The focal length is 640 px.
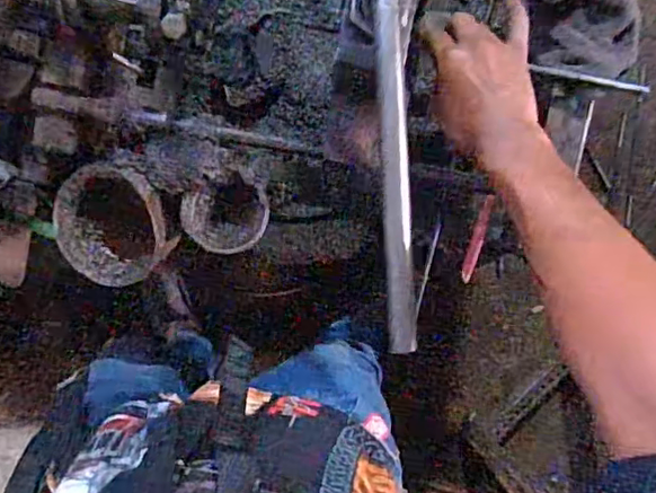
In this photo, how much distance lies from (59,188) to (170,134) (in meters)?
0.13

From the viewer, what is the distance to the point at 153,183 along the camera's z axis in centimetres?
63.9

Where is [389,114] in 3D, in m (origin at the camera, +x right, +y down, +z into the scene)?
(0.039, -0.084, 0.403)

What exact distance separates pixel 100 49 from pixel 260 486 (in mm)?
452

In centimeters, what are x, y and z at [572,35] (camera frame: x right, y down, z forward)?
(22.1, -19.1, 57.7)

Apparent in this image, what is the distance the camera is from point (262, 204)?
0.67 meters

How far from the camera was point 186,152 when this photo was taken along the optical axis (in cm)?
63.3

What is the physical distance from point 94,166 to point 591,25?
1.648ft

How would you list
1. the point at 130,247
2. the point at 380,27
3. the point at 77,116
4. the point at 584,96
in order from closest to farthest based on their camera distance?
the point at 380,27 → the point at 584,96 → the point at 77,116 → the point at 130,247

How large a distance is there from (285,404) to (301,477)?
101mm

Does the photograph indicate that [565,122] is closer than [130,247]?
Yes

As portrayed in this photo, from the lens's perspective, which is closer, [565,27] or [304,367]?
[565,27]

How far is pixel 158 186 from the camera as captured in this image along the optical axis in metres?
0.64

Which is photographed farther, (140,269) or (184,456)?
(140,269)

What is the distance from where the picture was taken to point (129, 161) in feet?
2.07

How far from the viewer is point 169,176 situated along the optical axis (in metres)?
0.64

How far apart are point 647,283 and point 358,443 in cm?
26.2

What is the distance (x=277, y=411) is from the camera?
525mm

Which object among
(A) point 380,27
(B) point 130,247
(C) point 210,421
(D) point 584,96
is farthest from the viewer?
(B) point 130,247

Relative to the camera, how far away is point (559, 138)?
59.5 cm

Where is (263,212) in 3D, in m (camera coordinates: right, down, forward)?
(-0.069, -0.036, 0.673)

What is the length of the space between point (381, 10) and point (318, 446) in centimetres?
31.8

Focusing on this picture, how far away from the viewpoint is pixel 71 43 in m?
0.60
